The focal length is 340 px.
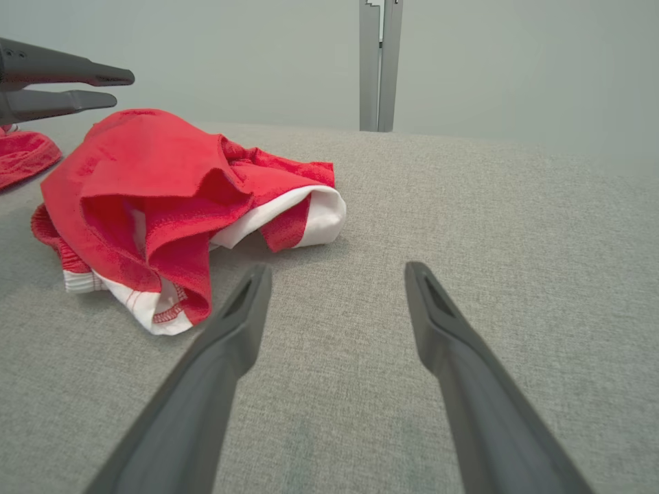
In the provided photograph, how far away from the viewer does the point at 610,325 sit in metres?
0.17

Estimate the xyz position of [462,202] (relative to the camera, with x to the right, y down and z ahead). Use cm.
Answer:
(9.7, -3.3, 24.8)

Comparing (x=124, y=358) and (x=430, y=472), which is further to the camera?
(x=124, y=358)

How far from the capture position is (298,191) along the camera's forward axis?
177 mm

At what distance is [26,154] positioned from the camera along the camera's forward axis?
0.30m

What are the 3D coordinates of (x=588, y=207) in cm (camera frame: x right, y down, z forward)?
(18.9, -2.9, 24.4)

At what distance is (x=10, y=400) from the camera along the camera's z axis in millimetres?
150

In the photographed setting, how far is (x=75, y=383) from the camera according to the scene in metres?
0.15

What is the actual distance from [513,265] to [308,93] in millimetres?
549

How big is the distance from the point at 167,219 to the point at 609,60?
67.5 centimetres

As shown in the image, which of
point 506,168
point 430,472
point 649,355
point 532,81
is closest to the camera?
point 430,472

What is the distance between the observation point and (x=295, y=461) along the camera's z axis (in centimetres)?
12.9

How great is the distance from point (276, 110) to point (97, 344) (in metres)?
0.59

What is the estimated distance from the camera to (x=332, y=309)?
177 mm

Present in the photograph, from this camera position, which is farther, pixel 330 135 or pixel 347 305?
pixel 330 135

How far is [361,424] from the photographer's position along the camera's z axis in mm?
137

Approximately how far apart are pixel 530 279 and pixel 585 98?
1.778 ft

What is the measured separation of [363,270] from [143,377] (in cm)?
12.4

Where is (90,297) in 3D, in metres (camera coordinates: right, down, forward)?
(-0.137, 0.029, 0.189)

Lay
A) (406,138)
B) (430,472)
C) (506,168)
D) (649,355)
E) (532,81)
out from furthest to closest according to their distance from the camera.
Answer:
(532,81), (406,138), (506,168), (649,355), (430,472)

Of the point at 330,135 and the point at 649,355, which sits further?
the point at 330,135

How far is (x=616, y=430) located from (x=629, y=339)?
51 millimetres

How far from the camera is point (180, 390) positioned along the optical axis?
0.215 ft
